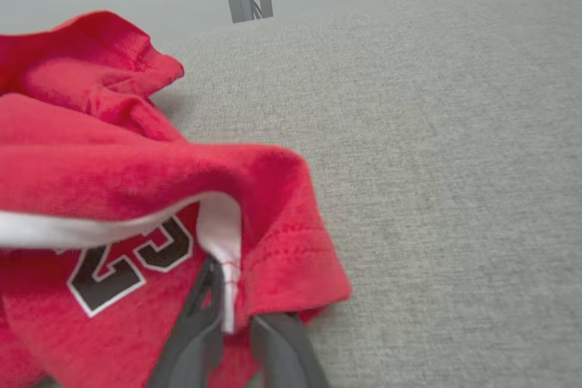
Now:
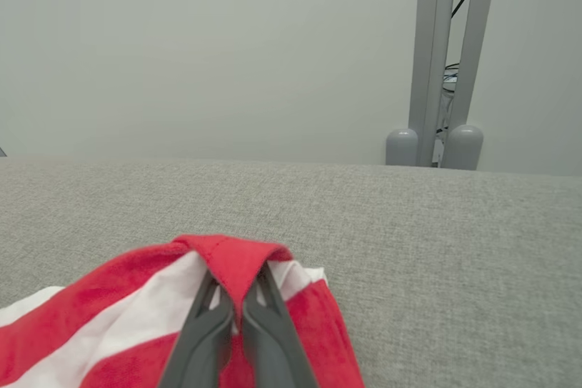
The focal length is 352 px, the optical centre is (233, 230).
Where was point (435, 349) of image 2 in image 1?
[208, 58]
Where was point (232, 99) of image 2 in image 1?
hidden
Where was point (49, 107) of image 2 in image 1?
out of view
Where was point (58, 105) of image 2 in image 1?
out of view
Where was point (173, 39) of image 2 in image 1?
out of view
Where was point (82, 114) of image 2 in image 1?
out of view
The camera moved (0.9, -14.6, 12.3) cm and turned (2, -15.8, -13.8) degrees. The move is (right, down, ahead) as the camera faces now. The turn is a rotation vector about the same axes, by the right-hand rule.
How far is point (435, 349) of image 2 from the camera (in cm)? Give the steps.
Same point in image 1: (208, 58)
Lens distortion: small
Without the rotation = (208, 58) rotated by (-2, 15.8, 13.8) degrees = (346, 78)
Shift in y = 78 - 349 = -271 px
Pixels from centre = 78 - 230 = -152 px
Depth = (focal length * move down - pixels from centre * move ahead) / shift = (352 * (-14.6) - (-152) * 12.3) / (-271) = (-5139.2 - (-1869.6)) / (-271) = -3269.6 / (-271) = 12.1 cm
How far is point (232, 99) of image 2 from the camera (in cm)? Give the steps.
Same point in image 1: hidden, so can't triangulate
Estimated depth: about 52.1 cm
